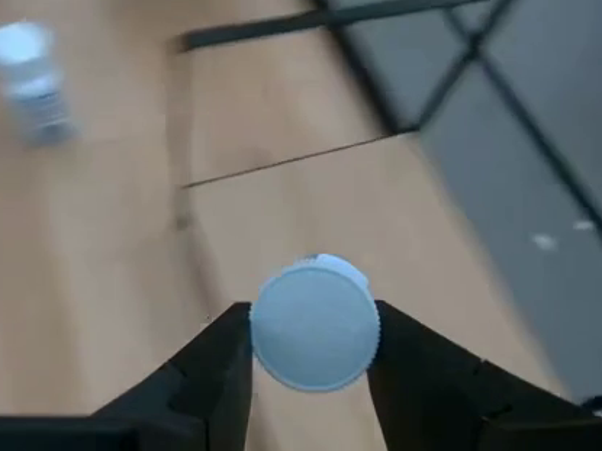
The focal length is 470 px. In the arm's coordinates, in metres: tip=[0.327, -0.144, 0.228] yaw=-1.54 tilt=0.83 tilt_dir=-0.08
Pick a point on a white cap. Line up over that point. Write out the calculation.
White cap: at (315, 324)
Spot straight below the gripper: (305, 318)
Offset right in the picture ≈ -0.001 m
Offset up in the picture ≈ -0.006 m
Picture right, in the arm's axes = (cos(yaw), sin(yaw)) = (cos(-1.54), sin(-1.54)) = (0.031, -1.000)
Picture up, in the arm's axes = (-sin(yaw), cos(yaw)) = (1.000, 0.031)
Move = offset right × picture right + offset up × picture up = -0.001 × (0.031, -1.000) + (-0.006) × (1.000, 0.031) = (-0.006, 0.001) m
Goal = tip + move = (0.327, -0.144) + (-0.006, 0.001) = (0.321, -0.143) m
Distance to move = √((-0.006)² + 0.001²) = 0.006 m
Lined up to begin with (within 0.02 m)? 0.006 < 0.02, so yes
